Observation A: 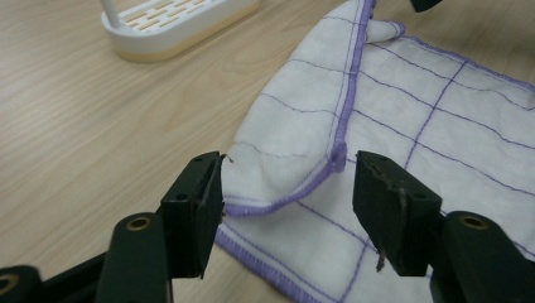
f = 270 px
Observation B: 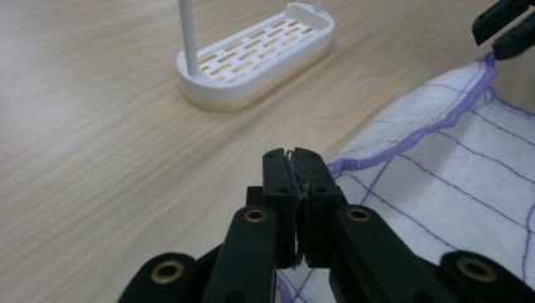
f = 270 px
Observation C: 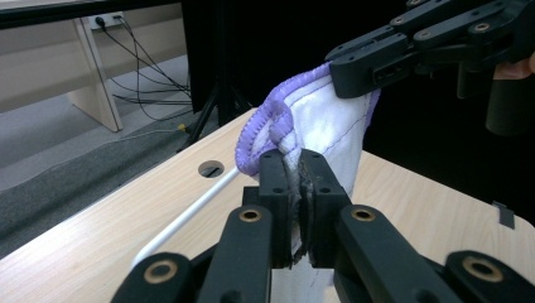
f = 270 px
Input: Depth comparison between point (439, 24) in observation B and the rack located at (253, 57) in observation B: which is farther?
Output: Point (439, 24) in observation B.
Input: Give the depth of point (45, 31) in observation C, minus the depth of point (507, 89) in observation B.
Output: 92.2 cm.
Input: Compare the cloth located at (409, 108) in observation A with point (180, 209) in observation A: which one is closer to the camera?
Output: Point (180, 209) in observation A.
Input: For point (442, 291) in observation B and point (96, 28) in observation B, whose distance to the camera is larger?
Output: Point (96, 28) in observation B.
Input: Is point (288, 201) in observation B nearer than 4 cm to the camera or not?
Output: No.
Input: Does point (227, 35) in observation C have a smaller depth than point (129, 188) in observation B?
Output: No.
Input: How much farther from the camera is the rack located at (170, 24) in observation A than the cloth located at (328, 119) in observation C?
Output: 7.7 cm.
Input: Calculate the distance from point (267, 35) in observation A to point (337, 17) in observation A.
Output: Roughly 7.0 cm.
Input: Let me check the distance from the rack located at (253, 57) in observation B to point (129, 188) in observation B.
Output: Roughly 14.8 cm.
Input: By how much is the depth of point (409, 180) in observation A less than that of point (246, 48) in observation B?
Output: 17.0 cm.
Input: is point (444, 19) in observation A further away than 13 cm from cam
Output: Yes.
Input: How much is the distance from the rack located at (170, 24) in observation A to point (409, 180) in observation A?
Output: Roughly 21.6 cm.
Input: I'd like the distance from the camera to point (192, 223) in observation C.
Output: Roughly 42.6 cm.
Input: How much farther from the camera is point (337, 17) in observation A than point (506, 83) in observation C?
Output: 5.1 cm.
